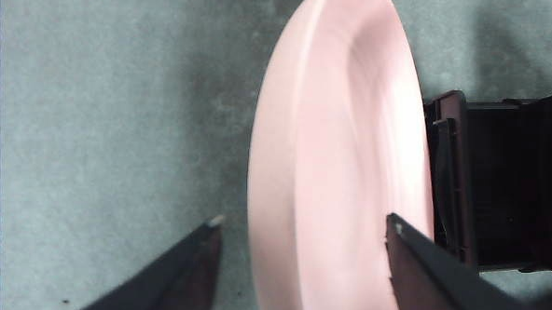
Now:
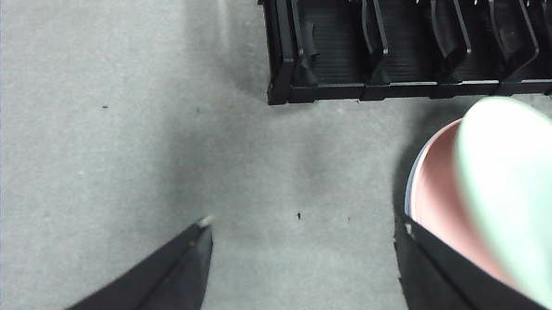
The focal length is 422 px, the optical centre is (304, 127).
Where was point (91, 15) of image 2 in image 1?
[47, 153]
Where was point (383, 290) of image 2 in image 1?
out of view
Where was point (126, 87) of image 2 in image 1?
[93, 269]
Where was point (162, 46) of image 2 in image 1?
[146, 200]
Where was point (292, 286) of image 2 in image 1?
out of view
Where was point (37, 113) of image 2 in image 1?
out of view
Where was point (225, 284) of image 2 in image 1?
out of view
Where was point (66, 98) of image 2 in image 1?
[13, 288]
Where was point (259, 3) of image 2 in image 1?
hidden
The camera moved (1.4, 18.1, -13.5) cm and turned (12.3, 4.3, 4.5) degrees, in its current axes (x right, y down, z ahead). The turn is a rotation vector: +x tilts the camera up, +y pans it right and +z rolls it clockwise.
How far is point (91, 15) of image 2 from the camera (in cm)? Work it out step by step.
In image 1: (47, 153)
Lens distortion: small
With the camera's turn undone = (47, 153) rotated by (-12.3, -4.3, -4.5) degrees = (-5, 274)
Disparity in y = 274 - 15 = 259 px
Pixels from centre = 274 - 127 = 147 px
Depth = (focal length * move down - pixels from centre * move ahead) / disparity = (422 * 18.1 - 147 * (-13.5)) / 259 = (7638.2 - (-1984.5)) / 259 = 9622.7 / 259 = 37.2 cm
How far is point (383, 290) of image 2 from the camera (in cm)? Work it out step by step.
In image 1: out of view, so can't triangulate
Estimated depth: about 34.1 cm
